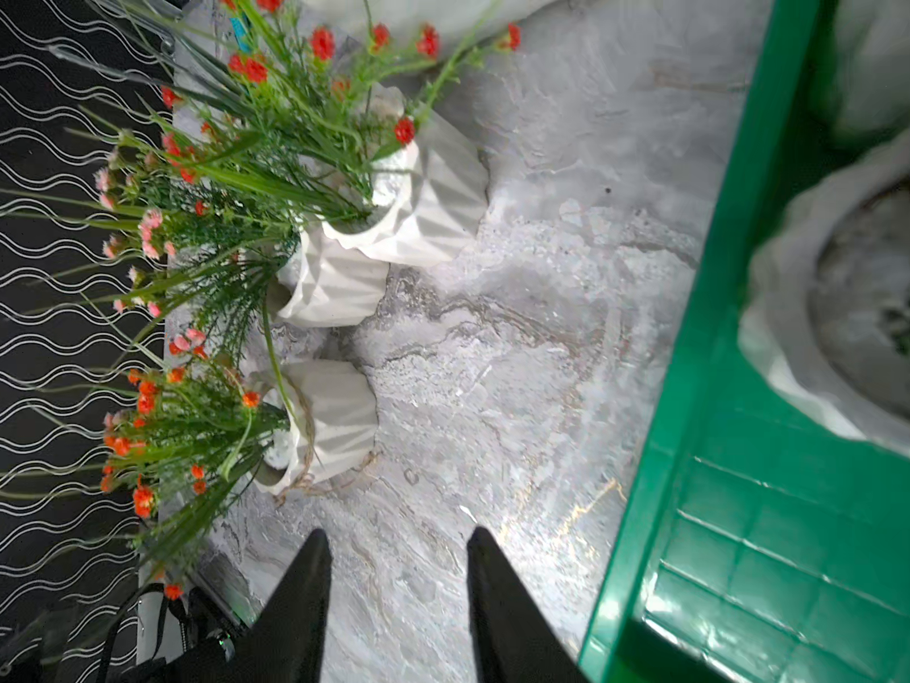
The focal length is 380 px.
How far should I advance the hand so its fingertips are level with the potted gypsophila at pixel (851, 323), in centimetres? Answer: Around 4.1 centimetres.
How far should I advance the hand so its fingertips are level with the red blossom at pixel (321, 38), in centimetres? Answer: Around 11.9 centimetres.
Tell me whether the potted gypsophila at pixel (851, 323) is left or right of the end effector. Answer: Right.
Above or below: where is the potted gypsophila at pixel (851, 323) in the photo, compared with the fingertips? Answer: Above.
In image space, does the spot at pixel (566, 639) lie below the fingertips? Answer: Yes.
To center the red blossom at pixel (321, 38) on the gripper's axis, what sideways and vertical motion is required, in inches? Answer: Left by 1.3 inches / up by 4.6 inches.
